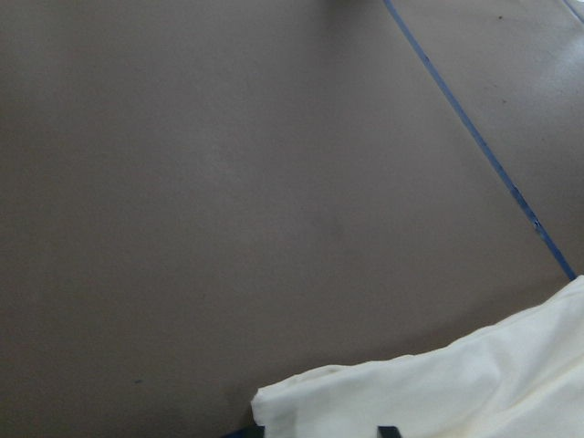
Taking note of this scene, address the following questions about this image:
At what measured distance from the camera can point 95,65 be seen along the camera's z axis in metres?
0.25

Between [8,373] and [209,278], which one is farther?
[209,278]

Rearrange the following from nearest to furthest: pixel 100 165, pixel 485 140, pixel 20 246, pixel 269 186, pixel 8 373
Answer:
pixel 8 373 → pixel 20 246 → pixel 100 165 → pixel 269 186 → pixel 485 140

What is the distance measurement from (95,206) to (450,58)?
0.36 m

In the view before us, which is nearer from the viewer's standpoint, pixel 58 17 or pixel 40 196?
pixel 40 196

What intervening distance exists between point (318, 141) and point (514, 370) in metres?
0.18

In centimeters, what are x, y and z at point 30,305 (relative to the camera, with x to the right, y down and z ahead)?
(-10.8, 3.5, 17.4)

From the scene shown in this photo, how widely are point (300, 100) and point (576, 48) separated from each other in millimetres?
481

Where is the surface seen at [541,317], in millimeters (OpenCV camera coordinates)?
(153, 59, 259)

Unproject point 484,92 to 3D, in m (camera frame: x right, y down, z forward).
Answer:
(0.186, -0.125, 0.410)

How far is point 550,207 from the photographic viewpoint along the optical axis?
13.71 inches

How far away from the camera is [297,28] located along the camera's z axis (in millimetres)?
350

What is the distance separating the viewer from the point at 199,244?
0.22 metres

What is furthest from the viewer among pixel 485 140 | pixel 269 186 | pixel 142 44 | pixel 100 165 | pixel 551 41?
pixel 551 41

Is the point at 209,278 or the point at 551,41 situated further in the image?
the point at 551,41

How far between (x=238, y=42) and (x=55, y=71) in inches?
5.06

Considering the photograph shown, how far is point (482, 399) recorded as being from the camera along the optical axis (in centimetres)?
21.9

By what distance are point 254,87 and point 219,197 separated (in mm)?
100

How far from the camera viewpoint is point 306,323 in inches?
8.44

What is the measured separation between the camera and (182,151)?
0.24 meters

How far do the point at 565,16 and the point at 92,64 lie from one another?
2.186ft

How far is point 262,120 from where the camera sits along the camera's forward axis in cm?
27.9

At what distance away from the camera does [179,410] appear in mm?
174
